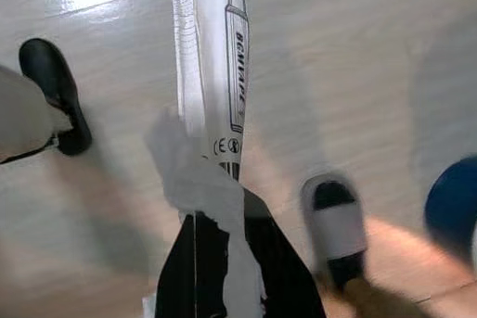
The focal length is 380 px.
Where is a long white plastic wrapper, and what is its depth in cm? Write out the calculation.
Position in the image: (212, 32)
Edge pixels: (175, 55), (248, 54)
Size in pixels = √((248 - 175)² + (55 - 54)²) = 73 px
Real size ≈ 2.7 cm
Distance from the camera = focal length · real size / size in pixels = 380 · 2.7 / 73 = 14.1 cm
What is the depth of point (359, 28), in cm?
59.7
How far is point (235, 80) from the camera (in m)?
0.13
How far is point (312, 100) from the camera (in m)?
0.62
